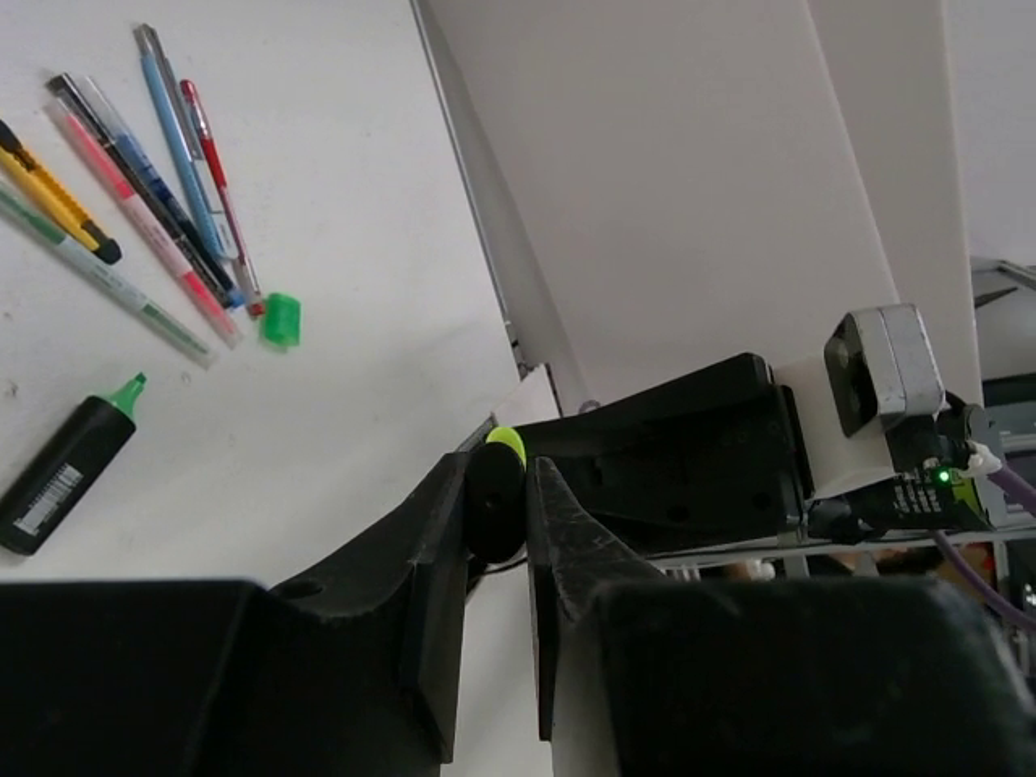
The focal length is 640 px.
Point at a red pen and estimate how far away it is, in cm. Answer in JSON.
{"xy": [243, 266], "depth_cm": 41.0}
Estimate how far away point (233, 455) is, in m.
0.388
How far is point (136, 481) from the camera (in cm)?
32.7
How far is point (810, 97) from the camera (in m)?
0.725
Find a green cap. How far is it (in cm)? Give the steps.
Location: (282, 322)
Edge pixels: (281, 293), (281, 347)
Apparent size = 347 - 293 = 54 px
Physical size ≈ 3.6 cm
Depth = focal length × physical size / apparent size = 640 × 3.6 / 54 = 42.7 cm
